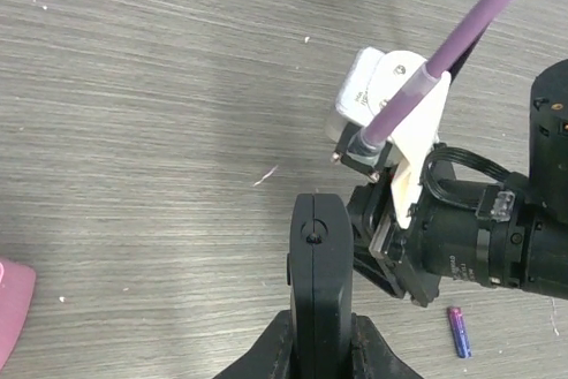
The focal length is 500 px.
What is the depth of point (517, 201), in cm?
24.9
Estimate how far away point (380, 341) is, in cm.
11.8
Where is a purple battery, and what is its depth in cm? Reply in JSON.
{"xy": [460, 335], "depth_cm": 42.7}
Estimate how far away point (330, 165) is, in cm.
39.7
